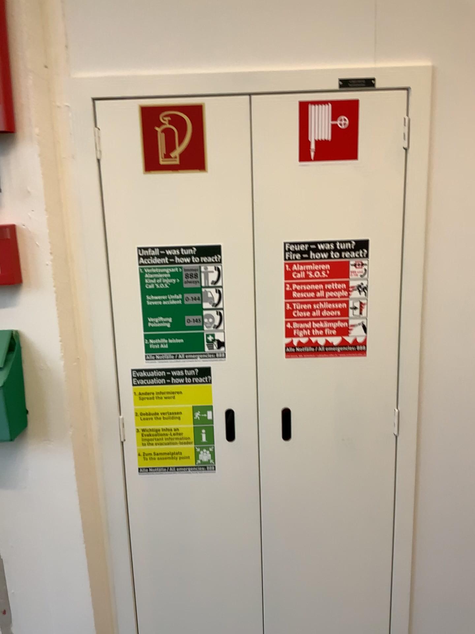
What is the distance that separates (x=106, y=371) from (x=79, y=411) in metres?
0.12

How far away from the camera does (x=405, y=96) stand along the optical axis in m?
1.17

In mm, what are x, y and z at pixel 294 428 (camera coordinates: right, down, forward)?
(146, 298, 1333)

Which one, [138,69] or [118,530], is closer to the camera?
[138,69]

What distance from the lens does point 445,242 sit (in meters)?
1.22

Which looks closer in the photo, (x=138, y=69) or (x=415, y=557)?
(x=138, y=69)

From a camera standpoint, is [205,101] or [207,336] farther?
[207,336]

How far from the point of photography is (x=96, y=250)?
125cm

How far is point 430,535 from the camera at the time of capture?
1.41 metres

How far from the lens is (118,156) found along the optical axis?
1.21 meters

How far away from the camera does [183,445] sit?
1348 mm

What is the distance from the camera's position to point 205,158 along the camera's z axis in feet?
3.97

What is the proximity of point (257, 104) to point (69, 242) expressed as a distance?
0.53 meters

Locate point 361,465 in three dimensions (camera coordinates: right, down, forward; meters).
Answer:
(0.32, 0.40, 1.35)

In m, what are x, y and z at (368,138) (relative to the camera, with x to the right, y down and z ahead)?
(0.30, -0.39, 1.20)

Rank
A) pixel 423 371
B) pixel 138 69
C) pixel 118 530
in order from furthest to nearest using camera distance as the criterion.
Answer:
pixel 118 530 > pixel 423 371 > pixel 138 69

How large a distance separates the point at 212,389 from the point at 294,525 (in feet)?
1.40

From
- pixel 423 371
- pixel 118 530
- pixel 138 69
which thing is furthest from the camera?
pixel 118 530

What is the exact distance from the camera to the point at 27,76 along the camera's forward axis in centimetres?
113

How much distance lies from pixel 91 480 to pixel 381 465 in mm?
743

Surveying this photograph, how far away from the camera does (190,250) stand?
125 cm

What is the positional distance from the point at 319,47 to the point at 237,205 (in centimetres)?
39

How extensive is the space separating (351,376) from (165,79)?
82 cm
